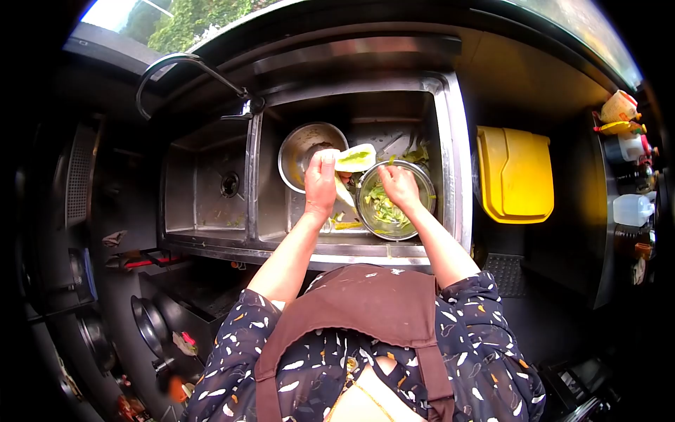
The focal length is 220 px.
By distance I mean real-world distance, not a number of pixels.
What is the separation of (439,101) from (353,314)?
54.3cm

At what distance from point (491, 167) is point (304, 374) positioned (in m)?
0.833

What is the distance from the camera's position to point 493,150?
0.639 metres

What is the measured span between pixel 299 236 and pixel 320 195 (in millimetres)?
77

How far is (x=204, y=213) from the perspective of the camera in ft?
2.988

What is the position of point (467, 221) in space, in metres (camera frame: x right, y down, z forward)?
(0.303, -0.002, 0.464)

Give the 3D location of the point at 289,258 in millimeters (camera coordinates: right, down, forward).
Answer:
(-87, 58, 340)

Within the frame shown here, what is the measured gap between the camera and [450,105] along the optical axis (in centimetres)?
45.4

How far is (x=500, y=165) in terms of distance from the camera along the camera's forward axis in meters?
0.630

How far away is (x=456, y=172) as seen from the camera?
1.533 feet

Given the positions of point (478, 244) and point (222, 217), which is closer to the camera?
point (222, 217)

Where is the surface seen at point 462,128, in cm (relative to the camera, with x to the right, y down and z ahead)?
(30.6, -24.2, 45.2)

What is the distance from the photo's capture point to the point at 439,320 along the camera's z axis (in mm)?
201

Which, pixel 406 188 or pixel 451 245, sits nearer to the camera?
pixel 451 245

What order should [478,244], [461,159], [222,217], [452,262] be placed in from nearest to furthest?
[452,262] < [461,159] < [222,217] < [478,244]

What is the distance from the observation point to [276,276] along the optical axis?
32.8cm

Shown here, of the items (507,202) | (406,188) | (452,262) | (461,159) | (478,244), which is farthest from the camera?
(478,244)

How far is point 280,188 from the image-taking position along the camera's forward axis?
0.727 m

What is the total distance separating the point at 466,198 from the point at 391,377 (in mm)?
441

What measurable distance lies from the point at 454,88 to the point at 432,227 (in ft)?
1.324

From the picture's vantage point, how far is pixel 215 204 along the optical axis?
88.0cm

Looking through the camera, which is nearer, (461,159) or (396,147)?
(461,159)

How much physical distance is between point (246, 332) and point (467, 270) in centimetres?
35.0
